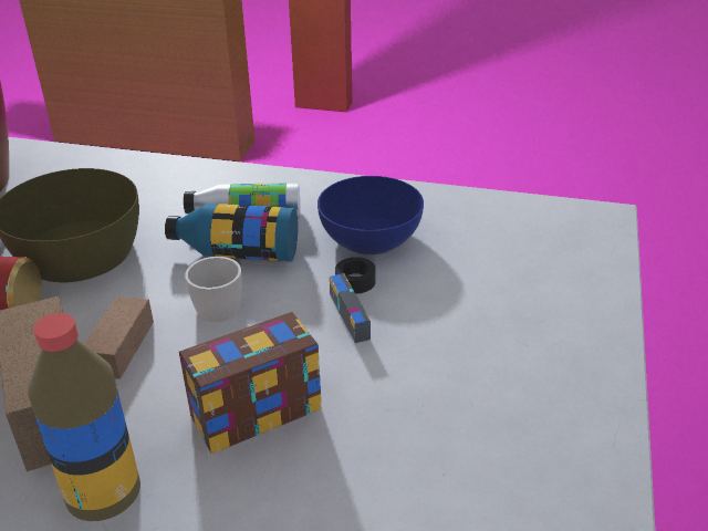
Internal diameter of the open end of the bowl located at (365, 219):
128 mm
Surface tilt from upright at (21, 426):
0°
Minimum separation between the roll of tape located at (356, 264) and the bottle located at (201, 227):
59 mm
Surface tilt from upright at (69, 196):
15°
